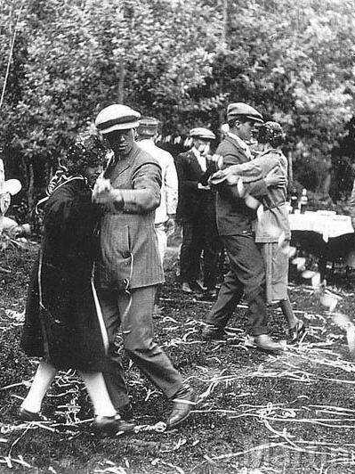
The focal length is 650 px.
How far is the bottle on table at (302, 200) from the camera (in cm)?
743.2
